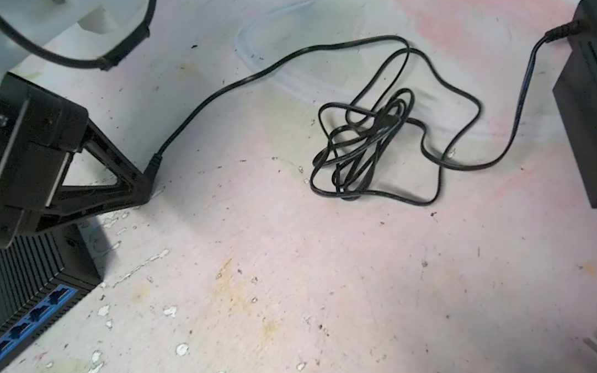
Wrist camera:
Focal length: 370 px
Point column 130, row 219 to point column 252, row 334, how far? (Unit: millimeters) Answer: 124
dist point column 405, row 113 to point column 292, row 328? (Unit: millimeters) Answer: 135
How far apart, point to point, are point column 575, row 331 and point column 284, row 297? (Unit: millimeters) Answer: 138
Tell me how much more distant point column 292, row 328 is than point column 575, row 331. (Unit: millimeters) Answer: 40
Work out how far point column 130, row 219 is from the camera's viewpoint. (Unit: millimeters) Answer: 263
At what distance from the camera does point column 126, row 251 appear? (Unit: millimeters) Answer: 251
